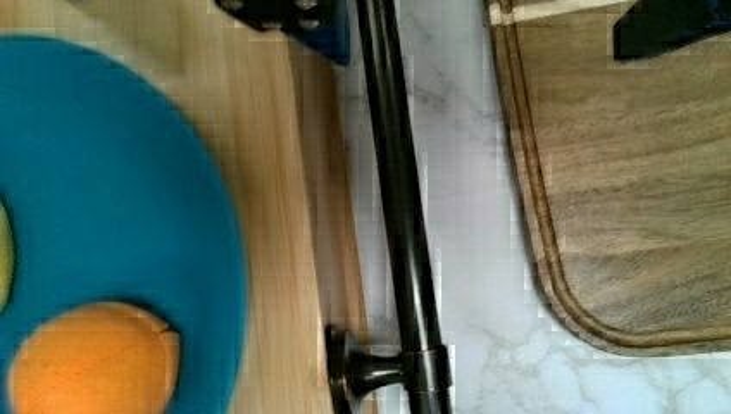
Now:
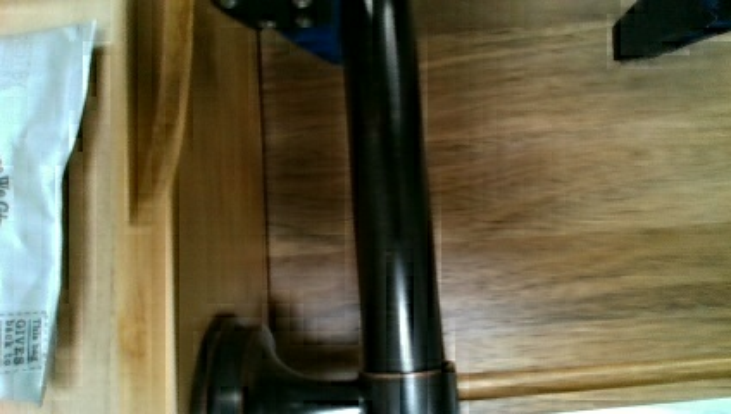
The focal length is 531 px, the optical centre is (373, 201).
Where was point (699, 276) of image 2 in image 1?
out of view
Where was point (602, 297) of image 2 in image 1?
out of view
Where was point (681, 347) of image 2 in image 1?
out of view
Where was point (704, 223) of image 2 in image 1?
out of view
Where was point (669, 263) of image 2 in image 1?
out of view
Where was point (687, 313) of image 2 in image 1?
out of view
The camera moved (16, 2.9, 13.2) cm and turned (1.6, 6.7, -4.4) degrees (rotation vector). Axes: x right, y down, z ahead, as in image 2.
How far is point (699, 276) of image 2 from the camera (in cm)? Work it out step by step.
In image 1: out of view, so can't triangulate
Depth by eye ≈ 20.5 cm
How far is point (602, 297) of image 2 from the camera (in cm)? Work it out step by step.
In image 1: out of view, so can't triangulate
Depth by eye ≈ 20.5 cm
